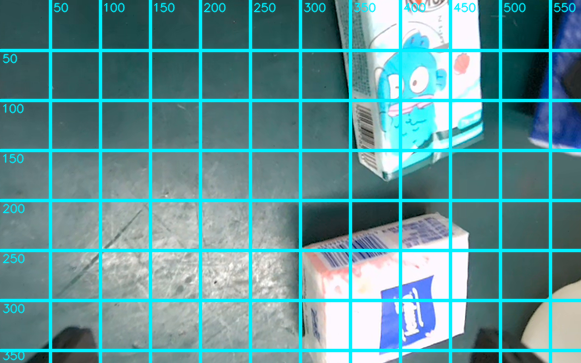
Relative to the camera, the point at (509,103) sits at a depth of 206 millimetres.
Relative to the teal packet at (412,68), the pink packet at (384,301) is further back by 31 millimetres.
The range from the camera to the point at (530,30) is 196 millimetres.
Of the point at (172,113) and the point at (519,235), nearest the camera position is the point at (172,113).
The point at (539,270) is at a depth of 257 millimetres.
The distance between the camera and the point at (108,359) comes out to 176 millimetres.
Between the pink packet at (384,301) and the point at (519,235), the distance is 112 millimetres.
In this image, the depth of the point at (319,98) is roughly 169 millimetres.
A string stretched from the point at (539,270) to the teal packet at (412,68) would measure 176 millimetres.
